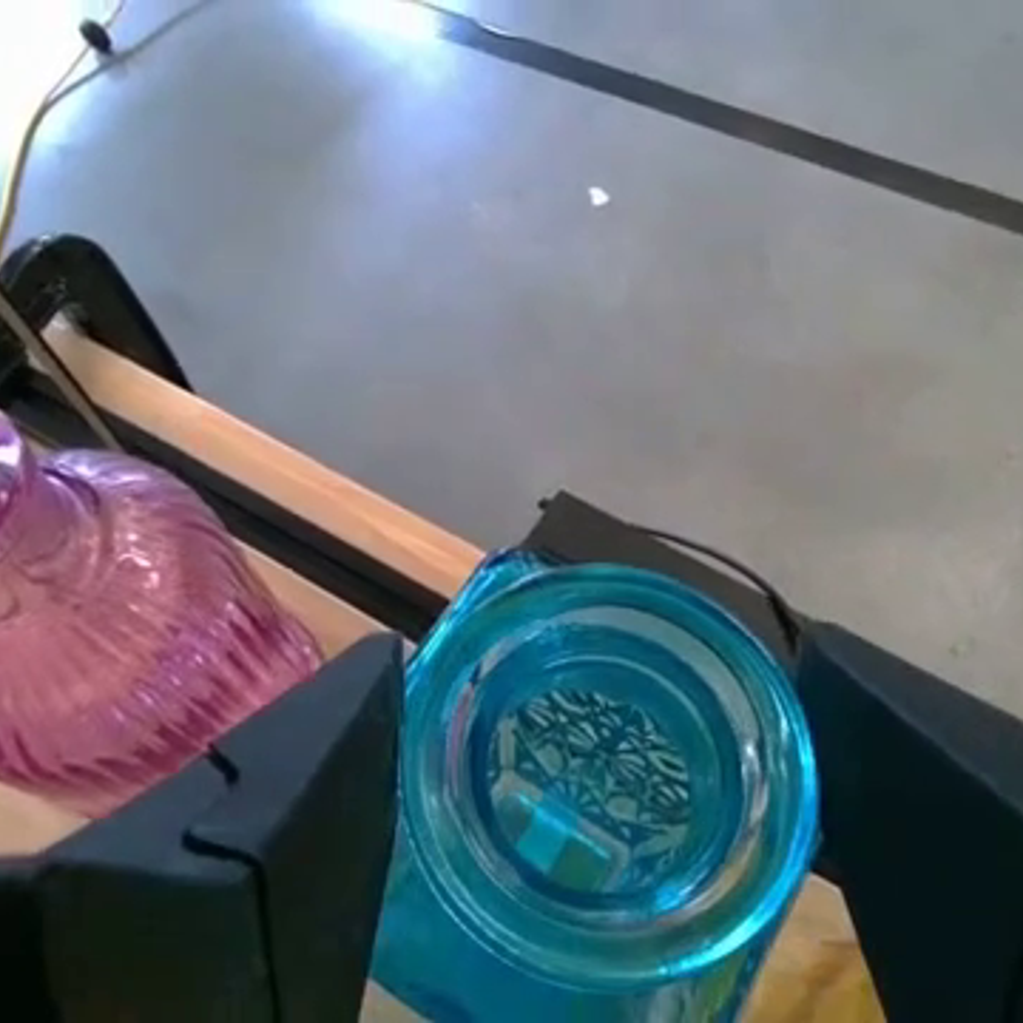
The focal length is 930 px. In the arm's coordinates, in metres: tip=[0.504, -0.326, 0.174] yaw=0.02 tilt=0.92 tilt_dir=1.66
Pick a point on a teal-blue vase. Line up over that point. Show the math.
Teal-blue vase: pixel (603, 765)
Where the gripper would land: (605, 668)
Gap right in the image ≈ -0.001 m
Gap up in the image ≈ -0.011 m
Image right, in the arm's axes = (cos(yaw), sin(yaw)) = (cos(0.02), sin(0.02)) = (1.000, 0.020)
Image up, in the arm's axes = (-sin(yaw), cos(yaw)) = (-0.020, 1.000)
Move = gap right * image right + gap up * image up = -0.001 * (1.000, 0.020) + (-0.011) * (-0.020, 1.000) = (-0.001, -0.011) m
Target = tip + move = (0.504, -0.326) + (-0.001, -0.011) = (0.503, -0.337) m
Length of the move = sqrt((-0.001)^2 + (-0.011)^2) = 0.011 m
Already lined up (within 0.02 m)? 0.011 < 0.02, so yes
